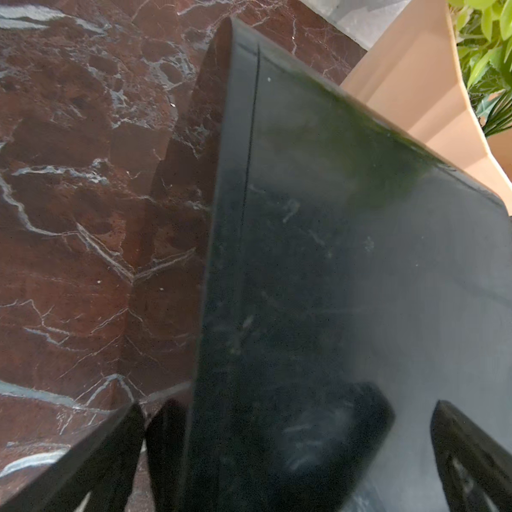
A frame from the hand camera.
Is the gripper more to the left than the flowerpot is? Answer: yep
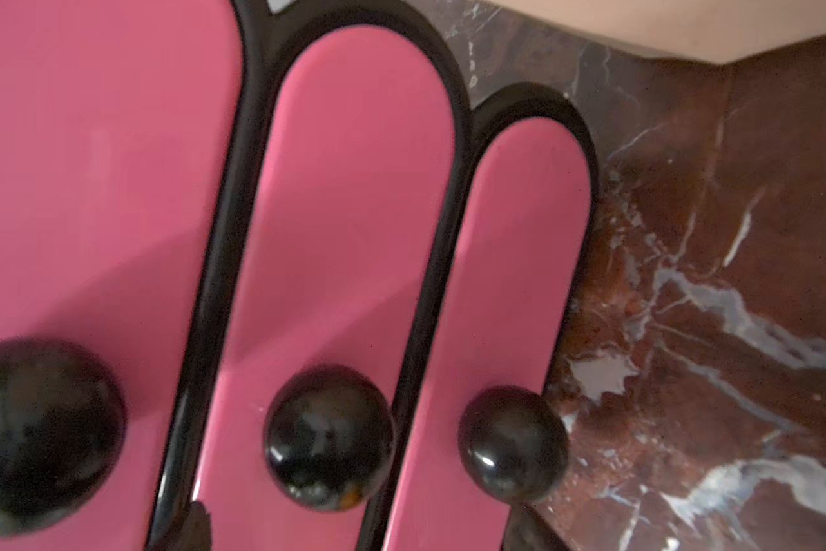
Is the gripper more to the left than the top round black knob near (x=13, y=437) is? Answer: nope
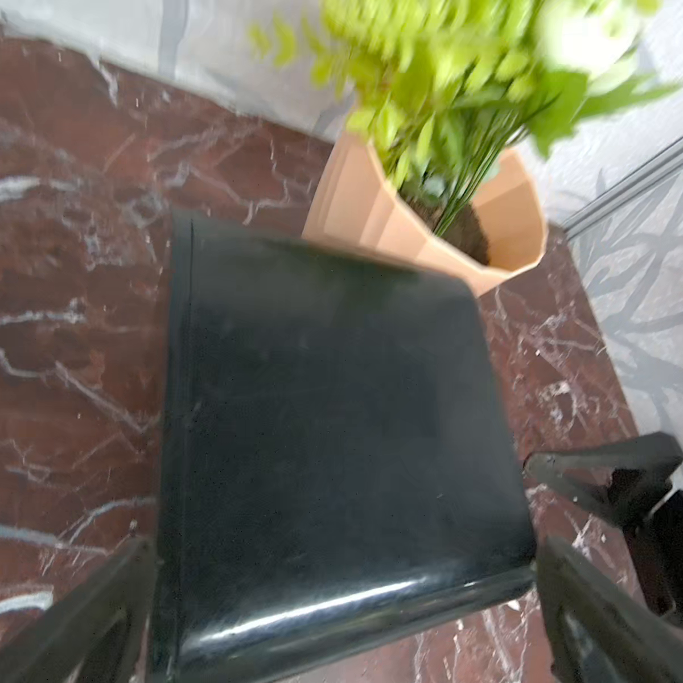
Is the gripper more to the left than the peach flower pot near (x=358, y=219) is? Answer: yep
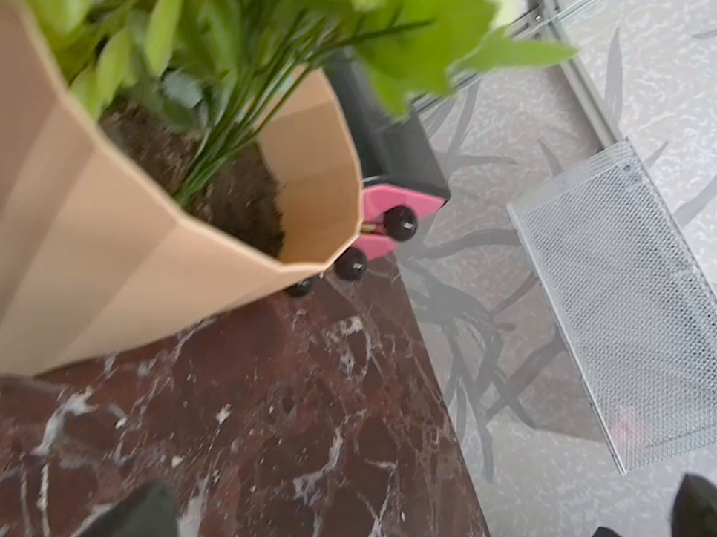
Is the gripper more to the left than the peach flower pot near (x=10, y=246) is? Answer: nope
